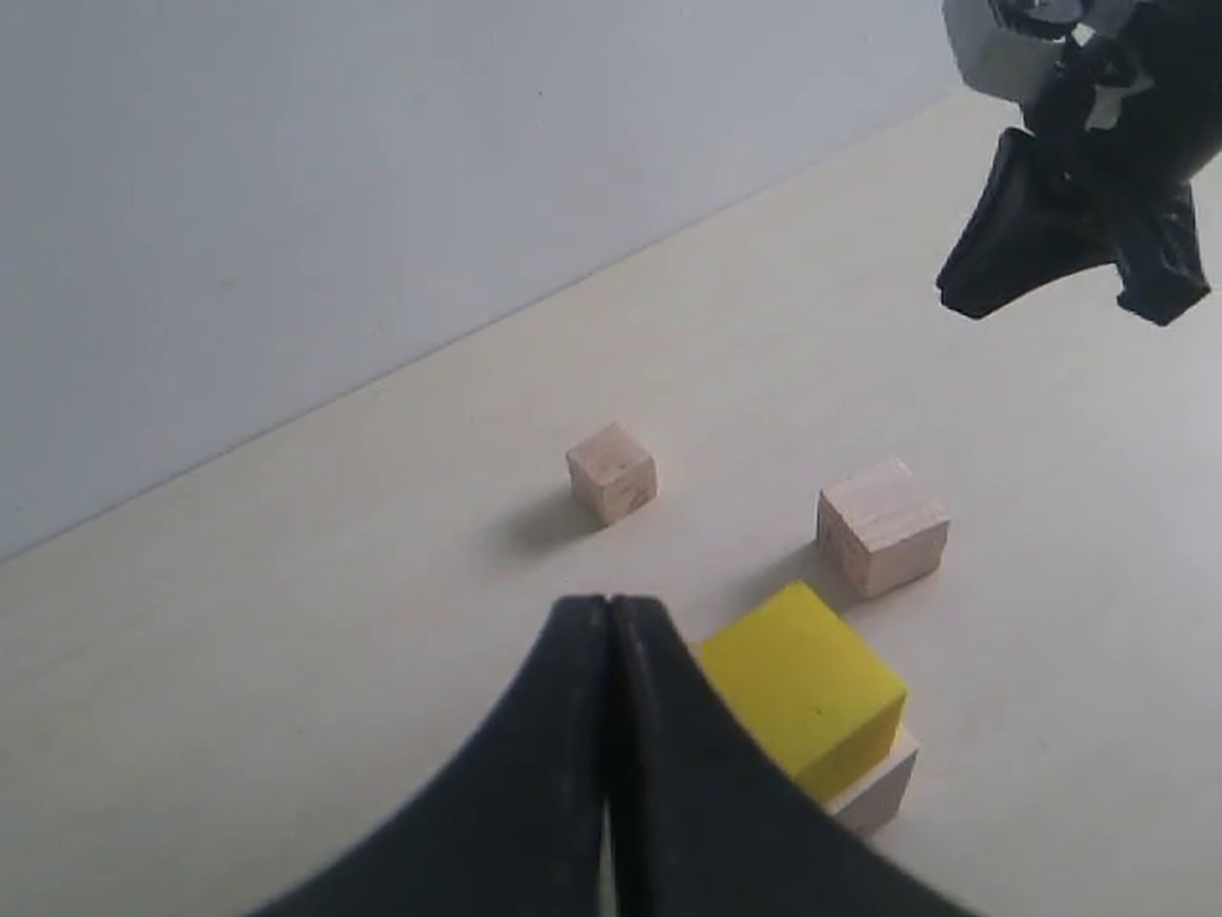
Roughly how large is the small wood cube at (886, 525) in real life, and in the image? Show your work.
Actual size ≈ 6.6 cm
Edge pixels: (828, 551), (938, 503)
Size in pixels = √((938 − 828)² + (551 − 503)²) = 120 px
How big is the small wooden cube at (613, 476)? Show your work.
Actual size ≈ 5.1 cm
Edge pixels: (589, 440), (635, 508)
Size in pixels = √((635 − 589)² + (508 − 440)²) = 82 px
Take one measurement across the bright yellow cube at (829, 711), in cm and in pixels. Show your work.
Actual size ≈ 7.9 cm
Edge pixels: (743, 618), (877, 763)
Size in pixels = √((877 − 743)² + (763 − 618)²) = 197 px
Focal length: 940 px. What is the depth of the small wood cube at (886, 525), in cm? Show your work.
Depth = focal length × actual size ÷ size in pixels = 940 × 6.6 ÷ 120 = 51.7 cm
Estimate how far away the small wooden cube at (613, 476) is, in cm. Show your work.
Depth = focal length × actual size ÷ size in pixels = 940 × 5.1 ÷ 82 = 58.5 cm
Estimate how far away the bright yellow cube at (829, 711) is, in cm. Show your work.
Depth = focal length × actual size ÷ size in pixels = 940 × 7.9 ÷ 197 = 37.7 cm
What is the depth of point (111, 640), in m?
0.57
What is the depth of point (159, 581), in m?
0.59
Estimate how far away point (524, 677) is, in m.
0.09
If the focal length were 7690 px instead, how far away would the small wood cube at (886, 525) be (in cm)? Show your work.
Depth = focal length × actual size ÷ size in pixels = 7690 × 6.6 ÷ 120 = 422.9 cm
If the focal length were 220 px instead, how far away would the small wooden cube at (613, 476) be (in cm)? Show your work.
Depth = focal length × actual size ÷ size in pixels = 220 × 5.1 ÷ 82 = 13.7 cm
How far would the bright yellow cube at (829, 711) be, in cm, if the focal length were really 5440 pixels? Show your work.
Depth = focal length × actual size ÷ size in pixels = 5440 × 7.9 ÷ 197 = 218.2 cm
